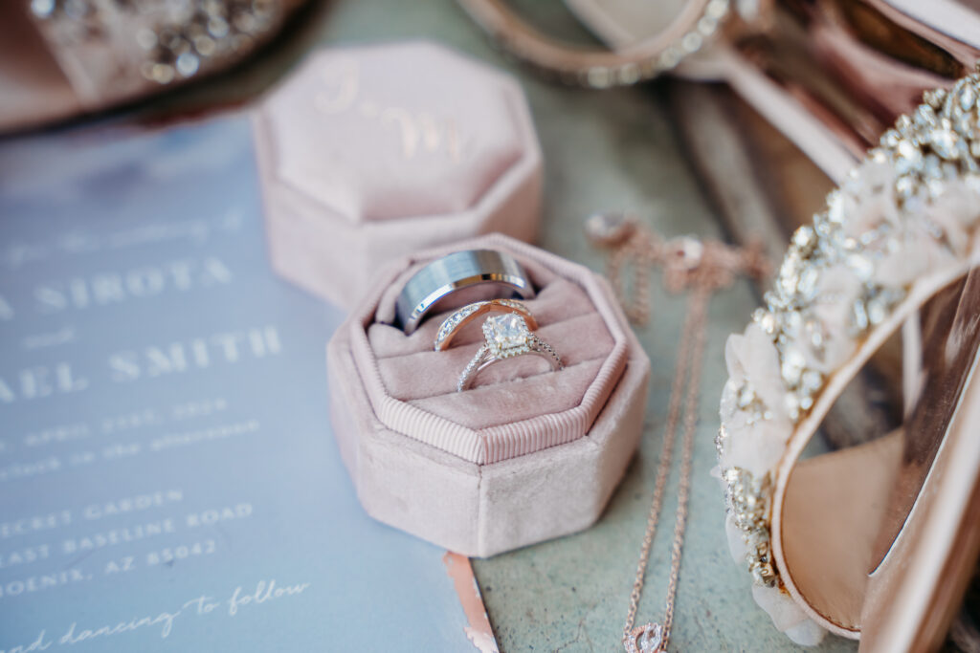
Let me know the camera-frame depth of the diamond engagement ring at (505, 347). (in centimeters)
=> The diamond engagement ring at (505, 347) sits about 17.7cm away.
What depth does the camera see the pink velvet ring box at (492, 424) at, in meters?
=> Maybe 0.176m.
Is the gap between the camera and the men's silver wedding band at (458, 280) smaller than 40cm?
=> yes
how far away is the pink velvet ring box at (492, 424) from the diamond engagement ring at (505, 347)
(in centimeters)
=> I get 1.3cm.
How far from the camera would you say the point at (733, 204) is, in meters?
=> That's 0.268m.
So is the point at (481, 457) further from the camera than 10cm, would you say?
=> yes
